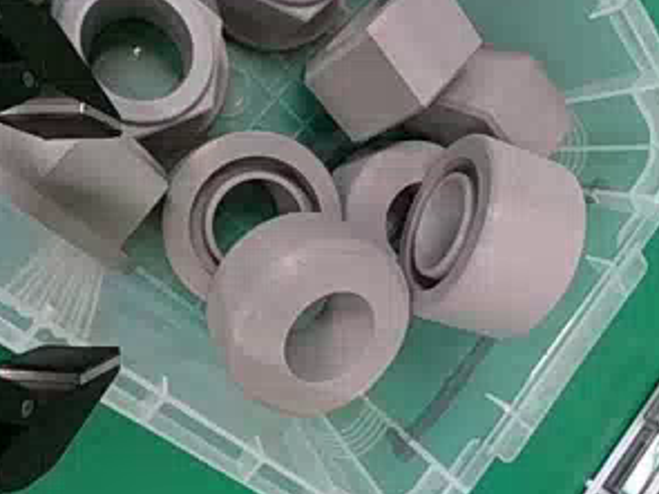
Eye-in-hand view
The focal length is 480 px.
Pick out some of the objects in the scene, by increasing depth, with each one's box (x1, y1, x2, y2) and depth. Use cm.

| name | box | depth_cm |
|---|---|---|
| gray plastic pipe fitting | [400, 134, 585, 338] | 20.7 |
| gray plastic pipe fitting | [208, 215, 411, 416] | 23.9 |
| gray hexagonal nut | [407, 47, 572, 156] | 25.8 |
| gray plastic pipe fitting | [163, 132, 342, 297] | 26.6 |
| gray plastic pipe fitting | [333, 141, 445, 250] | 28.1 |

